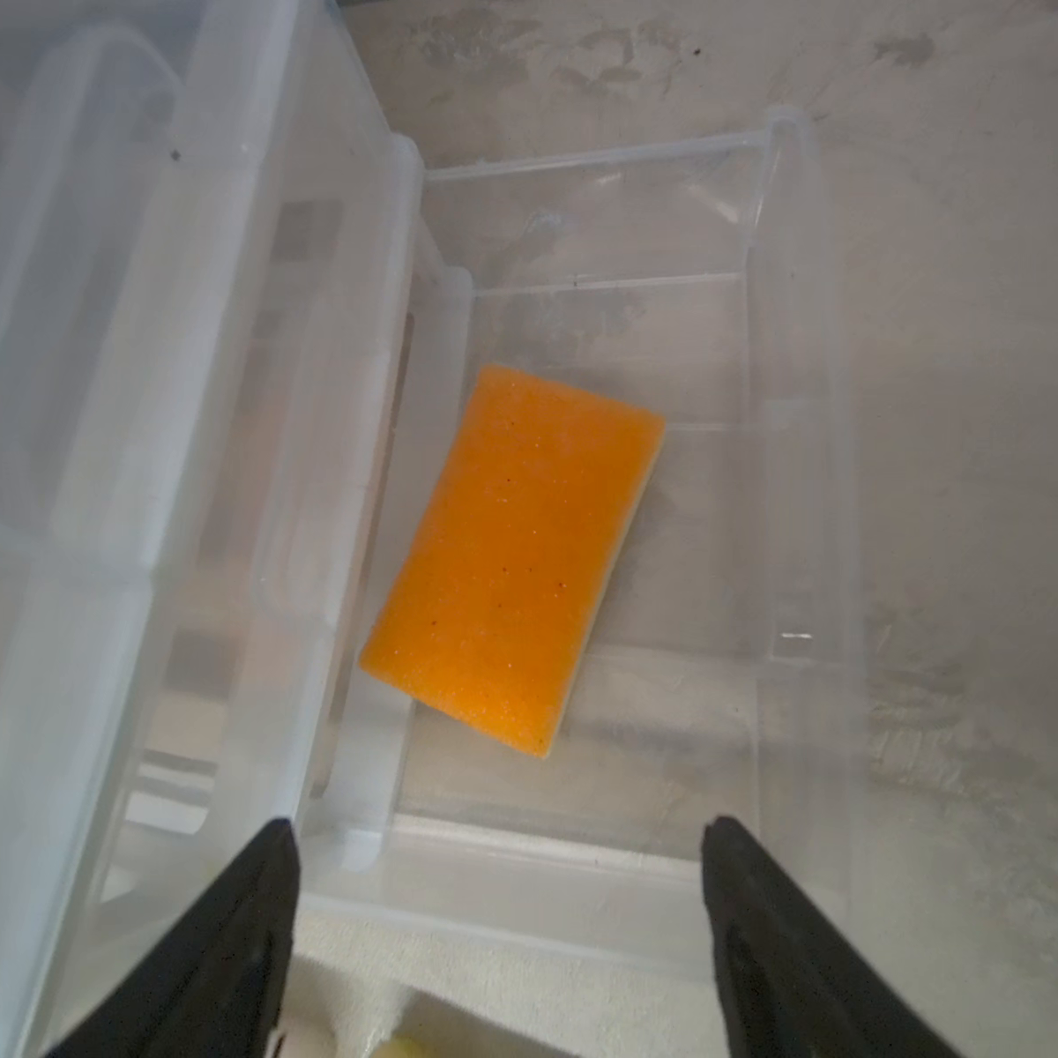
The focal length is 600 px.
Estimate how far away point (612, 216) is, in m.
0.264
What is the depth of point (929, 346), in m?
0.219
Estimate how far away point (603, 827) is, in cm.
20.7
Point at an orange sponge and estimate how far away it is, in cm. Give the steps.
Pixel: (484, 622)
Opposite edges: (450, 714), (570, 387)
Apparent size = √((570 - 450)² + (714 - 387)²) = 348 px
True size ≈ 11.6 cm
Distance = focal length · true size / apparent size = 600 · 11.6 / 348 = 20.0 cm
